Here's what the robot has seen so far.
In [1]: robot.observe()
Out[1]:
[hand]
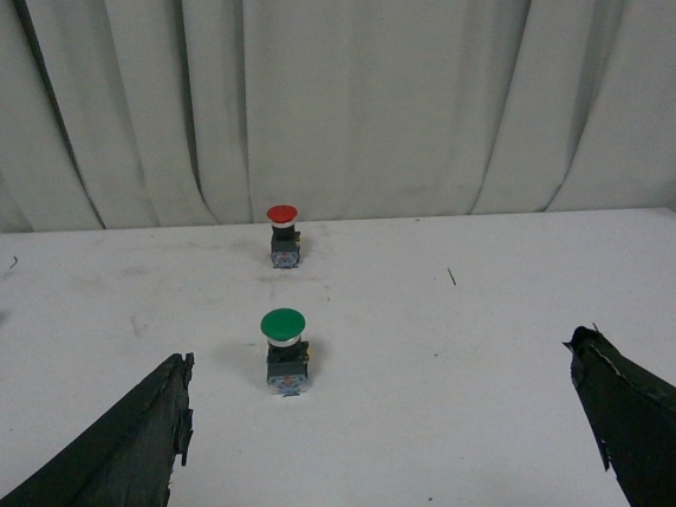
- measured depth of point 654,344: 49 centimetres
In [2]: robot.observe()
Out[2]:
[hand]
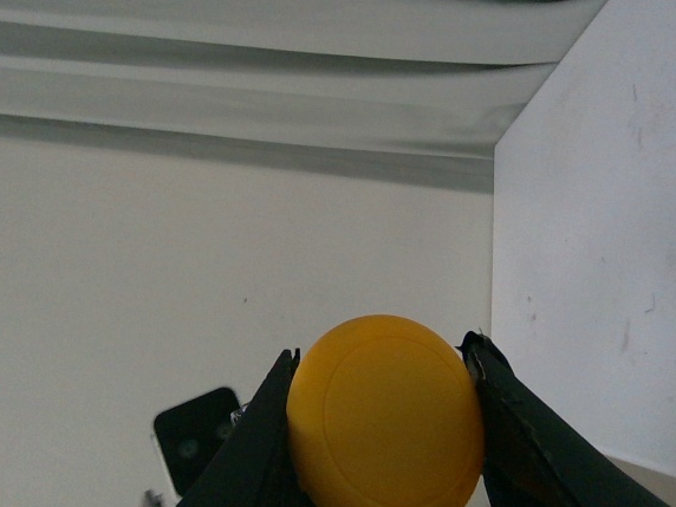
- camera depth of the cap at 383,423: 8 centimetres
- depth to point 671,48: 42 centimetres
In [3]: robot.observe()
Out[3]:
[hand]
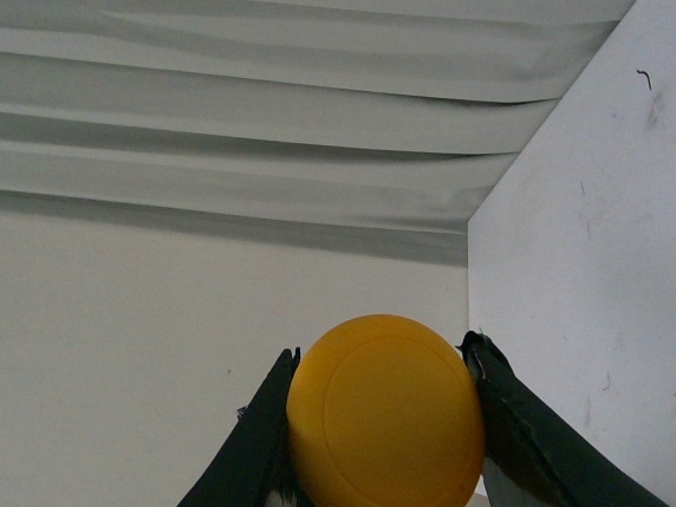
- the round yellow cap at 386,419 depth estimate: 8 centimetres
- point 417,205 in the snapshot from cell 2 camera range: 84 centimetres
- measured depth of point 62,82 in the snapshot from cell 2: 66 centimetres
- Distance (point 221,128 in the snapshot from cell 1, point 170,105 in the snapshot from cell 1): 7 centimetres
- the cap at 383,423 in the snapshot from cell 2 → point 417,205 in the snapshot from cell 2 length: 78 centimetres
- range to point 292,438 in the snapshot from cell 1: 39 centimetres
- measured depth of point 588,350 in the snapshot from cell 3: 49 centimetres
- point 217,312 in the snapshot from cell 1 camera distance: 54 centimetres
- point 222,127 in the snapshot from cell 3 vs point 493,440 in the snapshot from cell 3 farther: point 222,127 in the snapshot from cell 3
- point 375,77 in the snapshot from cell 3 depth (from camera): 53 centimetres
